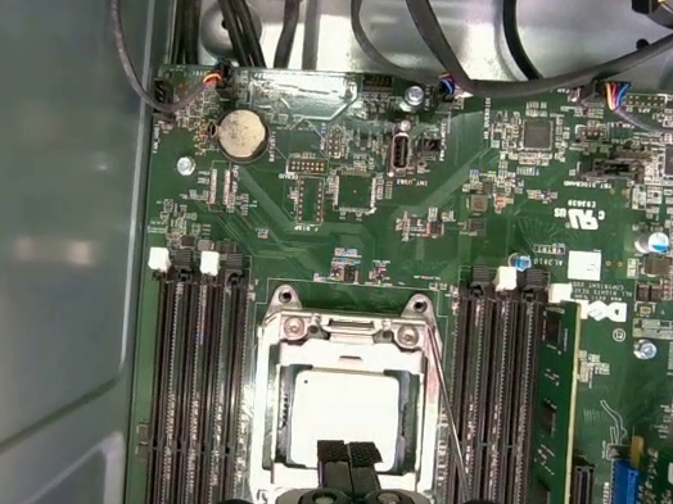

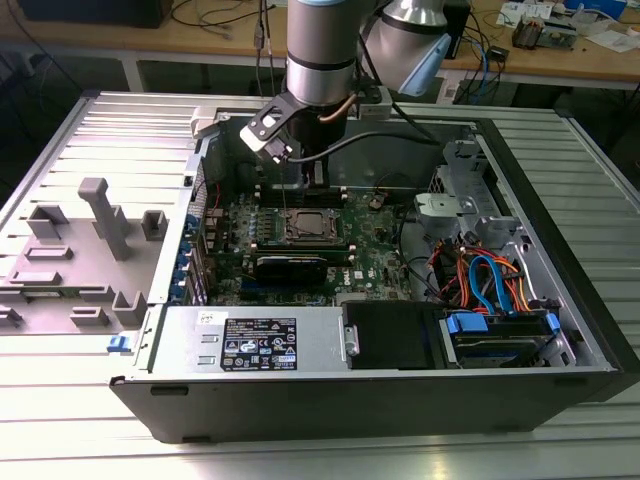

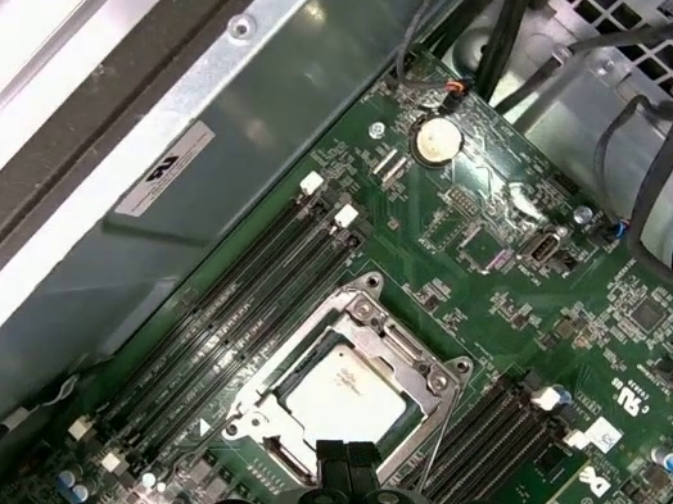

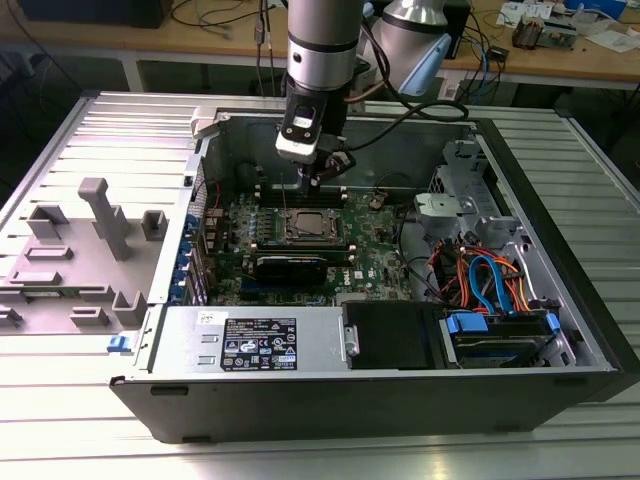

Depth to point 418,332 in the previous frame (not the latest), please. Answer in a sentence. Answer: Relative to the camera, point 418,332 in the previous frame (not the latest) sits at a depth of 23.4 cm.
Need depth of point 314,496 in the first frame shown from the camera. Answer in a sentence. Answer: Point 314,496 in the first frame shown is at a depth of 11.1 cm.
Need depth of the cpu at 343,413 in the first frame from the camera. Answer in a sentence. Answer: The cpu at 343,413 in the first frame sits 20.5 cm from the camera.
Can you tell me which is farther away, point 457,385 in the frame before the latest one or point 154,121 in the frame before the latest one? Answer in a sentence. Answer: Between point 457,385 in the frame before the latest one and point 154,121 in the frame before the latest one, the object deeper in the scene is point 457,385 in the frame before the latest one.
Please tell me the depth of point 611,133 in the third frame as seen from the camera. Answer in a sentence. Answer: The camera depth at point 611,133 in the third frame is 24.4 cm.
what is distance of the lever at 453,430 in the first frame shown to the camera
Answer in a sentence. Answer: The distance from the camera to the lever at 453,430 in the first frame shown is 21.0 cm.
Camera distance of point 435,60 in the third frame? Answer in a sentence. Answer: The z-distance from the camera to point 435,60 in the third frame is 23.7 cm.
